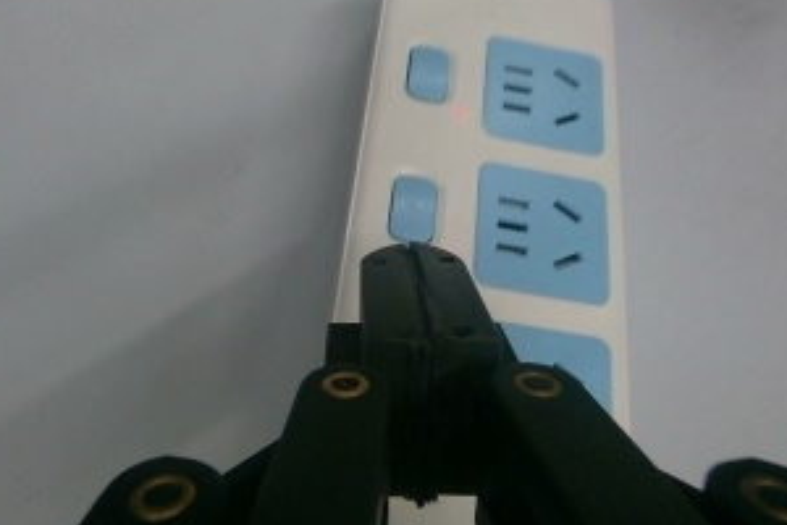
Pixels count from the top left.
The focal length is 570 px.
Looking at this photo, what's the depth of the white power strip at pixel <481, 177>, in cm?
14.5
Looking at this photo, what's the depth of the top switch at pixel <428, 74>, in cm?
15.5
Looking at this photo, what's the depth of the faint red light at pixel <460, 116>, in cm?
15.1
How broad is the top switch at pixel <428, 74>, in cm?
1.2
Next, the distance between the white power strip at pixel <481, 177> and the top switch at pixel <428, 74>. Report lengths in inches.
1.3
